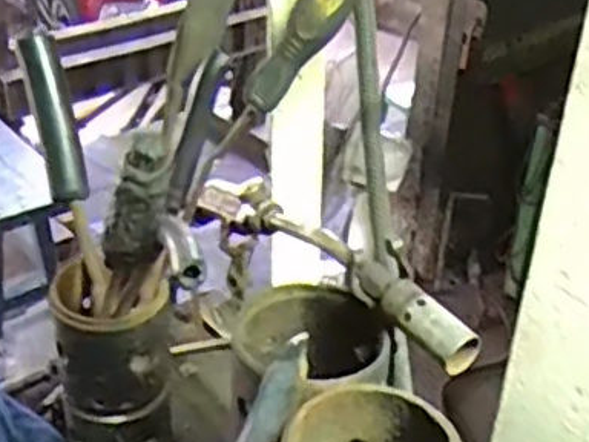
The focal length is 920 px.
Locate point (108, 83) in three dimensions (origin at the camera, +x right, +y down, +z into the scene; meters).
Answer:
(-0.565, -0.416, 2.786)

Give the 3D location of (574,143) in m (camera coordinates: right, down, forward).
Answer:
(0.210, -0.058, 0.693)

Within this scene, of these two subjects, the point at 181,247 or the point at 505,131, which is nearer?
the point at 181,247

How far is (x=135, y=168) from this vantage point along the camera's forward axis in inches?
20.64

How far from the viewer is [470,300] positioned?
2.303m

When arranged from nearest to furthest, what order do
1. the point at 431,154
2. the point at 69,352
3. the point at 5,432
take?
the point at 69,352 < the point at 5,432 < the point at 431,154

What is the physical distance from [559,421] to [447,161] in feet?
4.650

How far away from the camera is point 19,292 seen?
8.087 feet

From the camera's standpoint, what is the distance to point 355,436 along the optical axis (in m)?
0.505

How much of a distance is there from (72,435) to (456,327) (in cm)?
33.0

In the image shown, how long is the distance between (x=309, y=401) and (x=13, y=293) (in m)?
2.140

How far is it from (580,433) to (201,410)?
32.6cm

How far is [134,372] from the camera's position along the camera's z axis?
641mm

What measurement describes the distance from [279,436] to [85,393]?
226mm

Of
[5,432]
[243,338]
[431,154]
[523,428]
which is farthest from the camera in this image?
[431,154]

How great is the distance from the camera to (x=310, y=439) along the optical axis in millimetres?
490

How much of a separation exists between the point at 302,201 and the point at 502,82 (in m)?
1.538

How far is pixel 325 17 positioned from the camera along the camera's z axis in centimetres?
56.1

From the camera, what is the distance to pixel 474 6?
1965 millimetres

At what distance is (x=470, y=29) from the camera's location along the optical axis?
198.3 centimetres

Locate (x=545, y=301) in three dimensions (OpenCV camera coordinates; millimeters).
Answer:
(206, 66, 762)

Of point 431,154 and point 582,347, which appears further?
point 431,154

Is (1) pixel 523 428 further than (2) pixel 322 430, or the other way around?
(1) pixel 523 428
